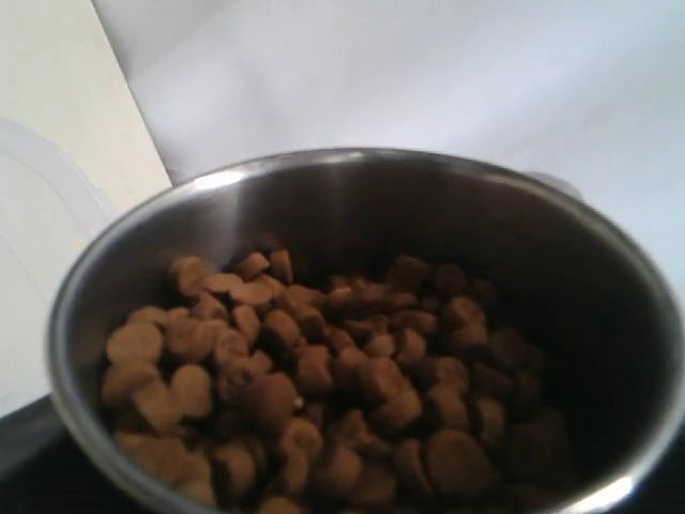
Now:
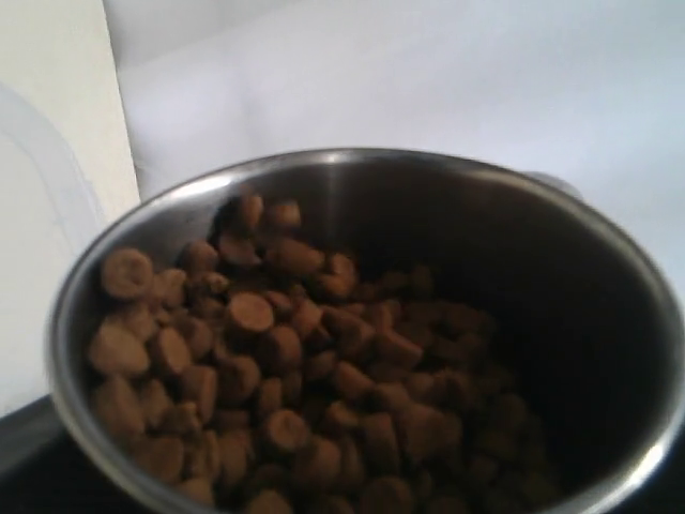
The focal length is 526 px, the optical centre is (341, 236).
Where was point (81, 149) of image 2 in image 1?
[113, 165]
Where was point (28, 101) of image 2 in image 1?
[54, 132]
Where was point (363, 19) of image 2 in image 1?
out of view
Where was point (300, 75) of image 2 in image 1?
[292, 41]
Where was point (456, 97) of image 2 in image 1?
[448, 22]
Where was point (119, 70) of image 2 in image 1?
[129, 81]
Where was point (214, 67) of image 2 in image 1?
[212, 56]
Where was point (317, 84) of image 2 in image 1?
[310, 45]
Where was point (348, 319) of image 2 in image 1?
moved
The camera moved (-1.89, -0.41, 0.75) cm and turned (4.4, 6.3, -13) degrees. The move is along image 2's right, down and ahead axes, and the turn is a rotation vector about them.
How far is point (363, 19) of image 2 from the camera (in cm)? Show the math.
In image 1: out of view, so can't triangulate
Estimated depth ≈ 36.9 cm
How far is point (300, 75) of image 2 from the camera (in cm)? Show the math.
In image 1: (292, 41)
Lens distortion: small
Corrected for the turn = (292, 41) rotated by (-4.4, -6.3, 13) degrees = (276, 71)
Shift in x = 276 − 300 = -24 px
Pixels from centre = 276 − 341 = -65 px
Depth = (focal length × move right − pixels from centre × move ahead) / shift = (526 × (-1.89) − (-65) × 0.75) / (-24) = (-994.14 − (-48.75)) / (-24) = -945.39 / (-24) = 39.4 cm
